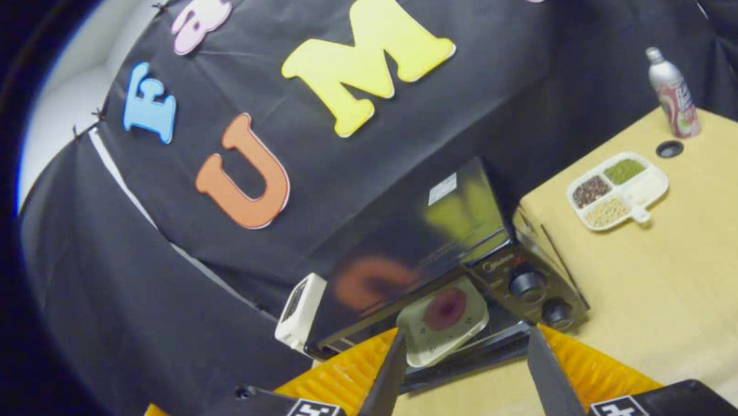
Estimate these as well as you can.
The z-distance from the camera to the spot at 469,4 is 49.2 centimetres.
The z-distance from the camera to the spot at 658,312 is 19.3 centimetres.
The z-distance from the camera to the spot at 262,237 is 90.4 centimetres.
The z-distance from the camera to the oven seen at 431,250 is 30.9 centimetres.
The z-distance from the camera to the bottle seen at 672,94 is 24.6 centimetres.
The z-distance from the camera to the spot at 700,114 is 27.7 centimetres.
